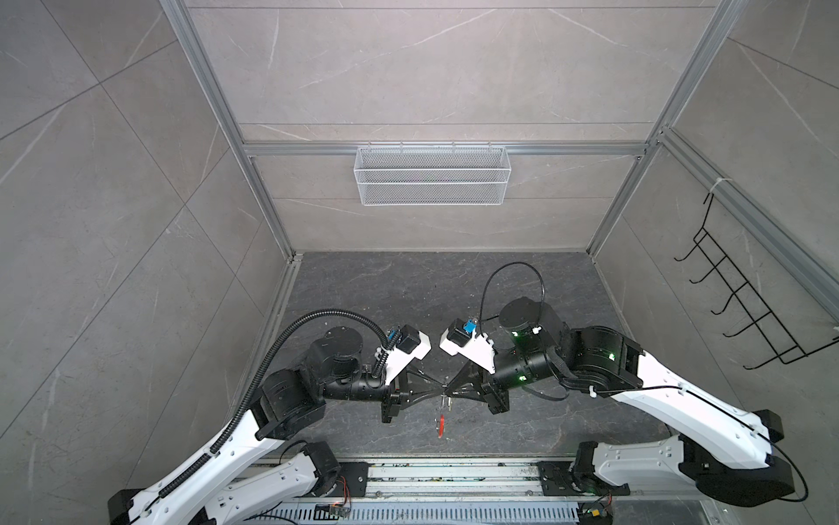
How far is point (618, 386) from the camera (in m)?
0.397
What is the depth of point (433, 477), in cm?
76.5
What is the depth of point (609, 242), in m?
1.199
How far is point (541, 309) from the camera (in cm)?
41.9
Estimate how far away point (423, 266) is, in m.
1.183
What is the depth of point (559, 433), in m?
0.819
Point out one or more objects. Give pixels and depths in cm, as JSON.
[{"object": "aluminium base rail", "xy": [402, 491], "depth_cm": 74.2}]
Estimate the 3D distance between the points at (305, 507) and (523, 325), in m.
0.679
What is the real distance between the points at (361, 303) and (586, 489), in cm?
78.2
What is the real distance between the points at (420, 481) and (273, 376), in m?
0.500
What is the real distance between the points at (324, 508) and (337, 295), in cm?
60.2
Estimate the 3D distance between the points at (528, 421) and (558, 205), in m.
0.711
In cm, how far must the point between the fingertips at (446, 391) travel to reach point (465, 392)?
3.4
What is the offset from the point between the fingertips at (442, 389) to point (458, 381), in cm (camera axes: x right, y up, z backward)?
2.4, 2.2, 2.6
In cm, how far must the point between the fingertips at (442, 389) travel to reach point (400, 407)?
7.6
